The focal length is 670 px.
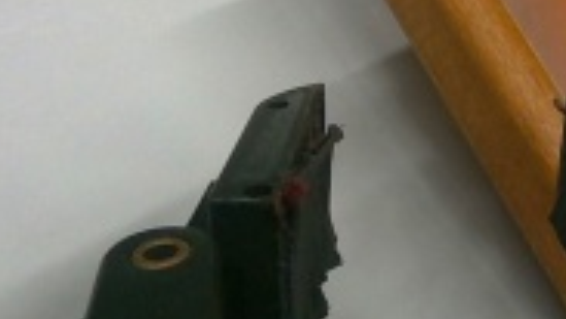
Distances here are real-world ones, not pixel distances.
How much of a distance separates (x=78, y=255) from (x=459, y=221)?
89 mm

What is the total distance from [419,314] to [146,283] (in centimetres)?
9.5

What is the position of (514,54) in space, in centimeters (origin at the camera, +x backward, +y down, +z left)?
(-12.3, -2.0, -4.5)

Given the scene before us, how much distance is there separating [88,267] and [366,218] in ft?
0.21

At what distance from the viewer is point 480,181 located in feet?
0.56

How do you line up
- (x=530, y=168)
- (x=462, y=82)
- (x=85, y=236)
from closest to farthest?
(x=530, y=168) < (x=462, y=82) < (x=85, y=236)

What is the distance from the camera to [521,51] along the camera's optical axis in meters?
0.12

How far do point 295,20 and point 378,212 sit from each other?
0.212 ft

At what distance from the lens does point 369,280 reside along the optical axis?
0.16 metres

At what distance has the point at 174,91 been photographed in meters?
0.18

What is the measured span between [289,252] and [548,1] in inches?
3.57

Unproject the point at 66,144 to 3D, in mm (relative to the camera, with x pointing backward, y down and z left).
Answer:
(-169, -4, 51)

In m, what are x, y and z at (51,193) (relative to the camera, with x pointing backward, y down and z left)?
(-0.162, 0.007, 0.052)

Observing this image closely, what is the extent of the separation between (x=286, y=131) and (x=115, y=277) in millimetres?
29

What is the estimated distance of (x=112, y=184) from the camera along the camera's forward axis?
0.16 metres

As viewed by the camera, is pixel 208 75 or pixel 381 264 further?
pixel 208 75

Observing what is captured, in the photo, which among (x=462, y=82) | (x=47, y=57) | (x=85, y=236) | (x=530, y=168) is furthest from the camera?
(x=47, y=57)

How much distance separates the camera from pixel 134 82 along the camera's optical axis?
17.9 cm

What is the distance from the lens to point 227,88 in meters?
0.18

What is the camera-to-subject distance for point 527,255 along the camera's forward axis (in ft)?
0.53

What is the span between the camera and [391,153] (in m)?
0.17

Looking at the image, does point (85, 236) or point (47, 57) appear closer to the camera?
point (85, 236)

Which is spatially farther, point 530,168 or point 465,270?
point 465,270
